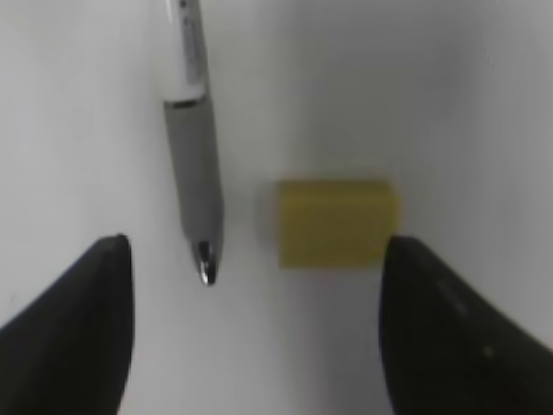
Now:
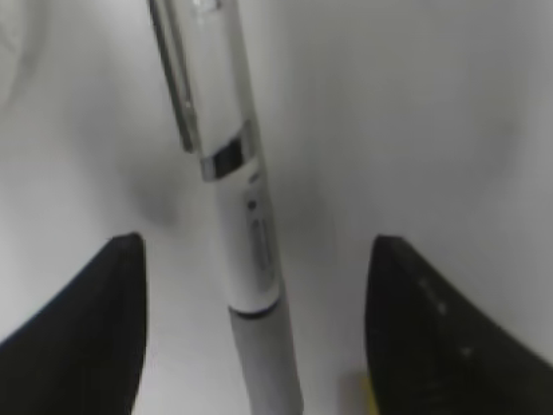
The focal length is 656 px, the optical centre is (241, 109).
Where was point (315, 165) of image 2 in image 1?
out of view
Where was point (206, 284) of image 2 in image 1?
[146, 88]
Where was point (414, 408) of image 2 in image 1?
on the gripper
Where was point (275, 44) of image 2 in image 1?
out of view
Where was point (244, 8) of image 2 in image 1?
out of view
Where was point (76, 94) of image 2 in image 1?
out of view
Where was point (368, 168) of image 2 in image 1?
out of view
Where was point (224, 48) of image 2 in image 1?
out of view
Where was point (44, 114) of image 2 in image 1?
out of view
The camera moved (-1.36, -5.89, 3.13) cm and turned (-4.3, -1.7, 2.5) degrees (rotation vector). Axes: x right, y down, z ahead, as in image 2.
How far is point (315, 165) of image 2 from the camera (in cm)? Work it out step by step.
Same point in image 1: out of view, so can't triangulate
Estimated depth ≈ 13.9 cm
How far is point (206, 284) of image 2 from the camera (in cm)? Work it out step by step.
Same point in image 1: (146, 88)
Lens distortion: small
Without the rotation = (146, 88) rotated by (4.3, 1.7, -2.5) degrees = (163, 42)
Parallax in y = 42 - 284 = -242 px
Pixels from centre = 42 - 109 = -67 px
Depth = (focal length × move down - pixels from centre × move ahead) / parallax = (656 × (-5.89) - (-67) × 3.13) / (-242) = (-3863.84 - (-209.71)) / (-242) = -3654.13 / (-242) = 15.1 cm
